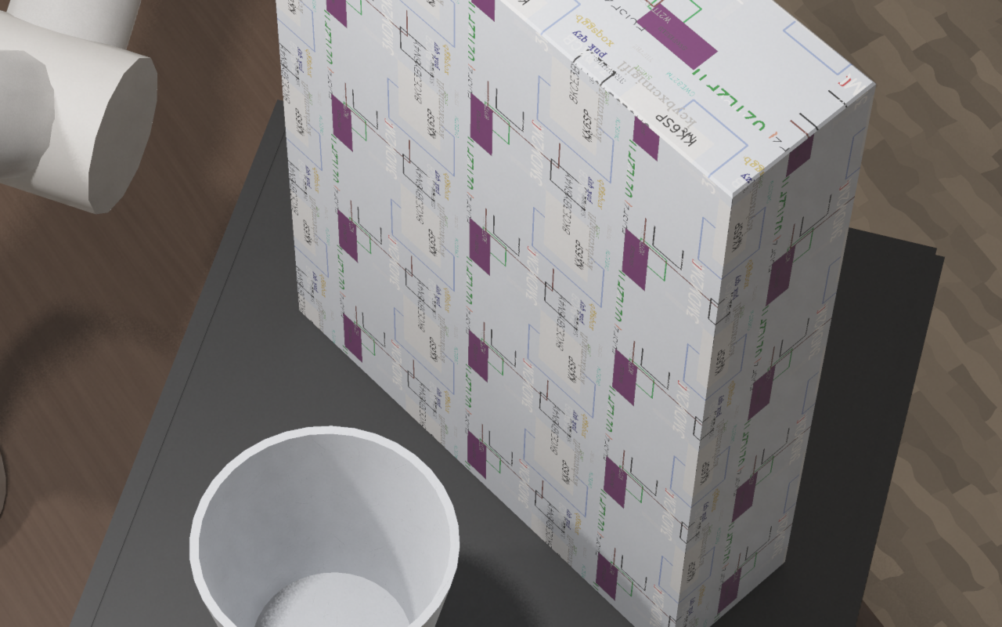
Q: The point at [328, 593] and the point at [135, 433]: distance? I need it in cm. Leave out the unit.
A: 40.2
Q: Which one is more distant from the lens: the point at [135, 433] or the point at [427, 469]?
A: point at [135, 433]
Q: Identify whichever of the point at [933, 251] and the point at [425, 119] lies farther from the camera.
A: point at [933, 251]
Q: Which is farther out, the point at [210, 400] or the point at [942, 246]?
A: point at [942, 246]
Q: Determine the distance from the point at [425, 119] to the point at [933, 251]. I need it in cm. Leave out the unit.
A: 28.7
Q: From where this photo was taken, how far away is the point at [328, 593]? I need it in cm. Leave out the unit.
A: 111.3
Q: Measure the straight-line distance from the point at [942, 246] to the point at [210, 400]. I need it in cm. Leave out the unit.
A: 142.7
